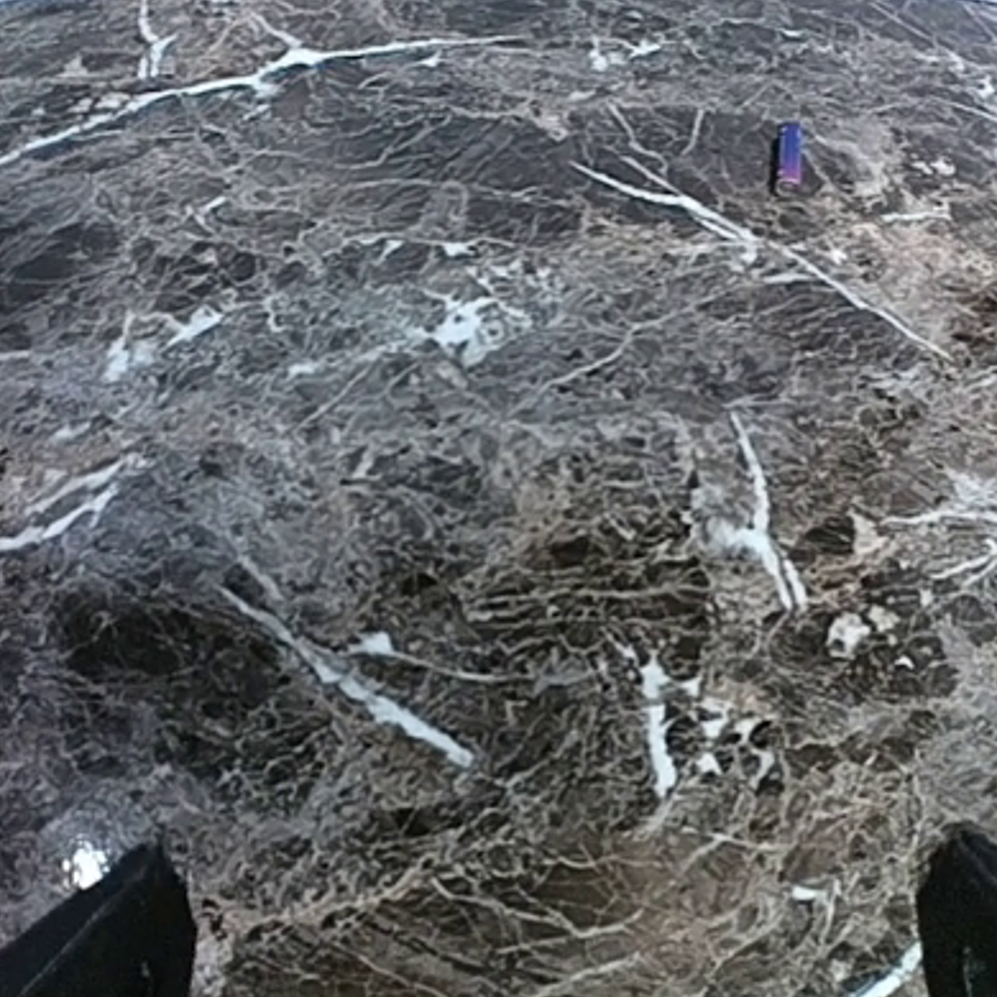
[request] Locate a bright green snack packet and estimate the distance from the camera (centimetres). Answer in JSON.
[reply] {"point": null, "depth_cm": null}
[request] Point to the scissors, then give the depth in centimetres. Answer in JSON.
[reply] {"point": null, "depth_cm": null}
